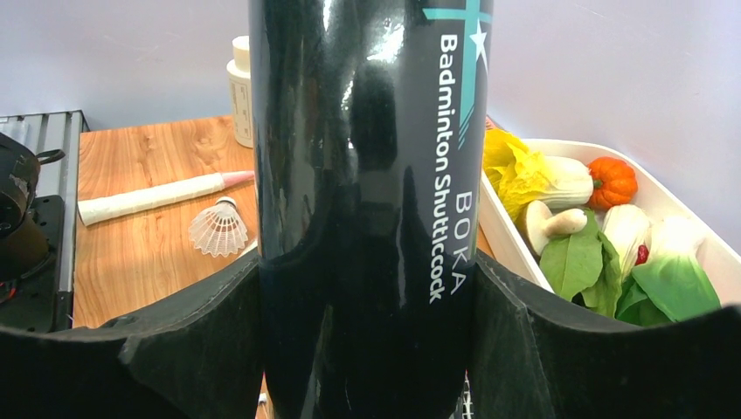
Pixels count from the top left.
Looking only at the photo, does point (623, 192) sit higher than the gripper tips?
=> yes
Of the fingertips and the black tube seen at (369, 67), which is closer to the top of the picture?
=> the black tube seen at (369, 67)
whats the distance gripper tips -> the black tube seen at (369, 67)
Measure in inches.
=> 3.4 inches
